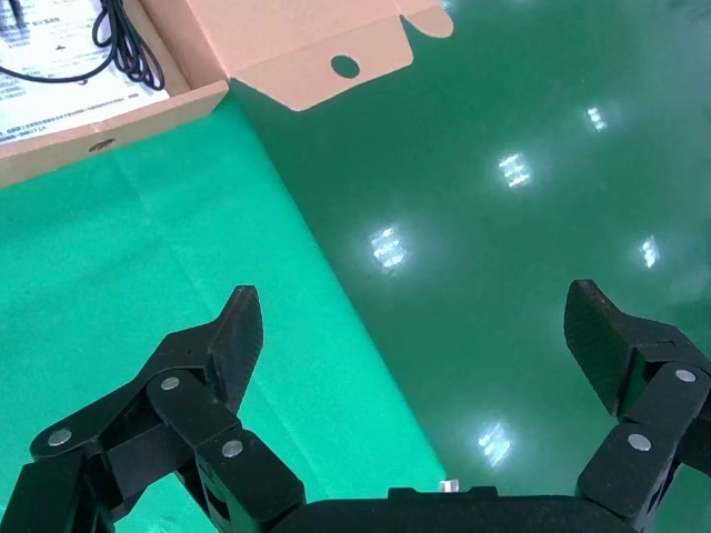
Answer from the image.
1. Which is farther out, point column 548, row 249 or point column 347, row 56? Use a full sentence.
Of point column 548, row 249 and point column 347, row 56, the more distant from the viewpoint is point column 548, row 249.
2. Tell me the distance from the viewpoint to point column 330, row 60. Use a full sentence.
Seen from the camera, point column 330, row 60 lies at a depth of 41.5 centimetres.
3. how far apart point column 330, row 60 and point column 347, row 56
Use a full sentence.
Going straight from point column 330, row 60 to point column 347, row 56 covers 2.0 centimetres.
